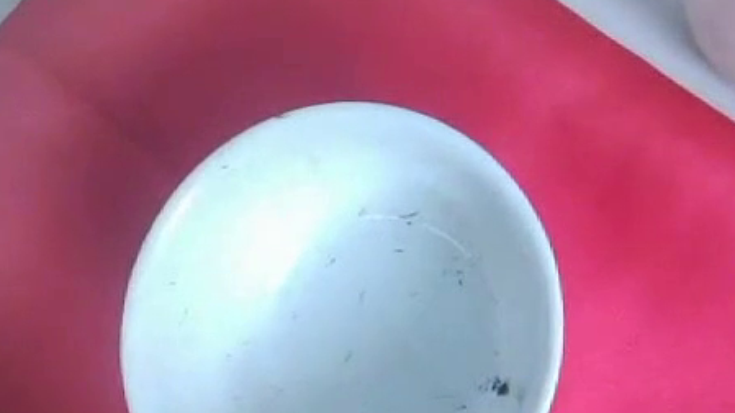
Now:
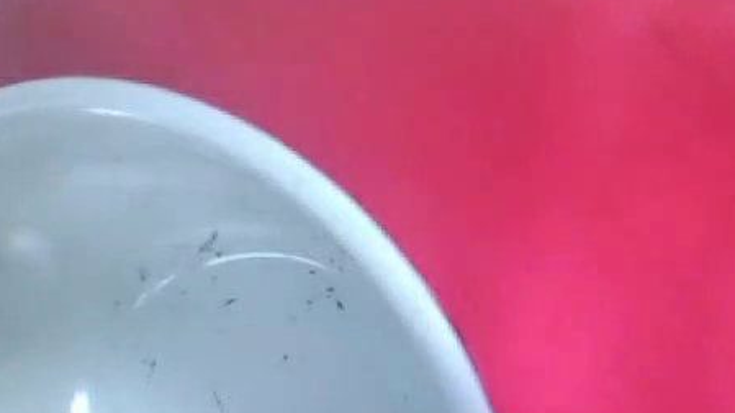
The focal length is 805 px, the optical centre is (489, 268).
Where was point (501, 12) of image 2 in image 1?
[462, 61]
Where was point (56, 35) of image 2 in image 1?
out of view
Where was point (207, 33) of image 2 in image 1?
out of view
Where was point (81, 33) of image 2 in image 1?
out of view
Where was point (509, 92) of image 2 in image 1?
[453, 113]
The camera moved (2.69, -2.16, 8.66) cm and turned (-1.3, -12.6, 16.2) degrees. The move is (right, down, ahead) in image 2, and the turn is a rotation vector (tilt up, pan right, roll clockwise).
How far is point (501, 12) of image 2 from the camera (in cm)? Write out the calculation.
Match in image 1: (462, 61)
Lens distortion: small
With the camera's turn undone = (462, 61) rotated by (1.3, 12.6, -16.2) degrees = (578, 31)
Shift in x = 578 − 501 = 77 px
Pixels from centre = 578 − 489 = 89 px
Depth = (focal length × move right − pixels from centre × move ahead) / shift = (805 × 2.69 − 89 × 8.66) / 77 = (2165.45 − 770.74) / 77 = 1394.71 / 77 = 18.1 cm
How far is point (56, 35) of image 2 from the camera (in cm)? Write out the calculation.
Match in image 1: out of view, so can't triangulate
Estimated depth ≈ 24.2 cm
